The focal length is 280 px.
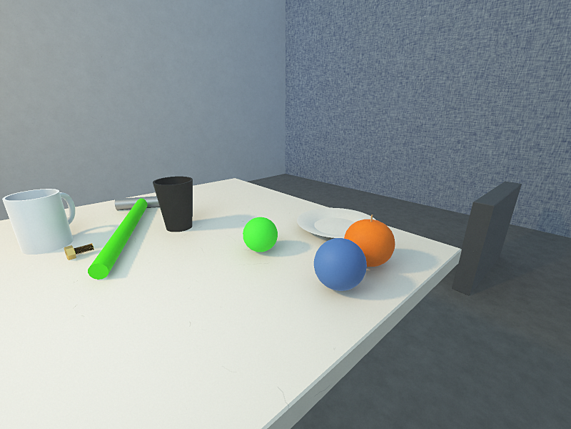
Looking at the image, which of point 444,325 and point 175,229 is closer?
point 175,229

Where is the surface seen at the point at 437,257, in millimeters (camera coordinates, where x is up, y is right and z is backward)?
(-68, 243, -449)

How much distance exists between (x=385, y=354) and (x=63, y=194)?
1.24m

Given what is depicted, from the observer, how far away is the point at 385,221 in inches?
102.72

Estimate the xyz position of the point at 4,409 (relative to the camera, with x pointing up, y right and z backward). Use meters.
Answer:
(-0.152, -0.220, -0.220)

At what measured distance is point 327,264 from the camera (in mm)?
336

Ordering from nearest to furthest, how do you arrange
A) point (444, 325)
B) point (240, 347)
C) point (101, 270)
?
point (240, 347), point (101, 270), point (444, 325)

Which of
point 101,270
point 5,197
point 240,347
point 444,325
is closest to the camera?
point 240,347

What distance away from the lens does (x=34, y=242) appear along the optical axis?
0.45 m

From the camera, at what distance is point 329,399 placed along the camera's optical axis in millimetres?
1010

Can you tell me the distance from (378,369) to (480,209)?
0.94 m

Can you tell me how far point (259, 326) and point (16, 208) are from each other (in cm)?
41.7

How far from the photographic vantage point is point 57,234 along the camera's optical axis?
0.46m

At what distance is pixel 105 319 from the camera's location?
12.39 inches

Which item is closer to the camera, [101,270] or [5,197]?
[101,270]

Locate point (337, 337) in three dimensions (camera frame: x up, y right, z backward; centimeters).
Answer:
(-12.6, 5.3, -29.1)

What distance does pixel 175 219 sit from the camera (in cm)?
52.5

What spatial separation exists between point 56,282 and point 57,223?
0.429 feet

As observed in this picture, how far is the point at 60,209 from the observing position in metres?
0.47

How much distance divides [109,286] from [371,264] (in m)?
0.36

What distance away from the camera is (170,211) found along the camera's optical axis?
1.694 ft

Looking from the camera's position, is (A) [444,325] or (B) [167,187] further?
(A) [444,325]

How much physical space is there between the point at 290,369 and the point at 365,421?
3.000ft
